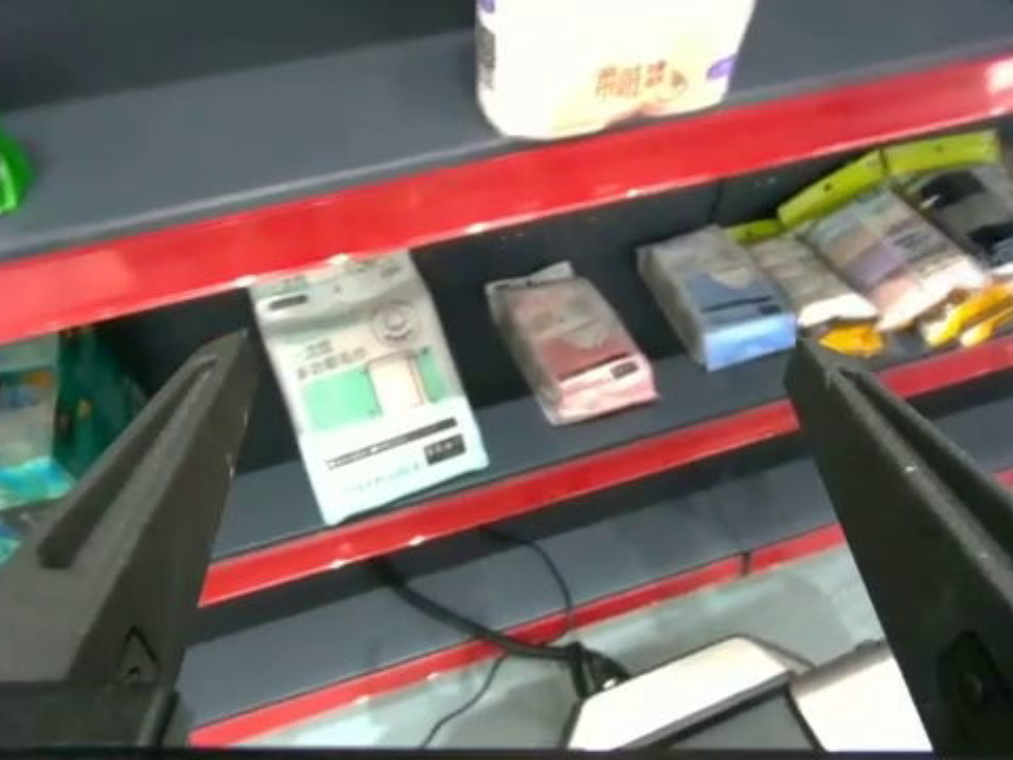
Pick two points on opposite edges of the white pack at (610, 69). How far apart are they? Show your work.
Real span: about 14.2 cm
Edge pixels: (480, 69), (733, 69)
Span in the image = 733 - 480 = 253 px
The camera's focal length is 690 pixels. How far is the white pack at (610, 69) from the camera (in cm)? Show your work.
Distance = focal length * real span / span in the image = 690 * 14.2 / 253 = 38.7 cm
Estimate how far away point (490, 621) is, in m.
1.01
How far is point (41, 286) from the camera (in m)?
0.35
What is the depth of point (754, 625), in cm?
113.8
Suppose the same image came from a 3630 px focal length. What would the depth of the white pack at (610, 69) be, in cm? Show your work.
Distance = focal length * real span / span in the image = 3630 * 14.2 / 253 = 203.7 cm
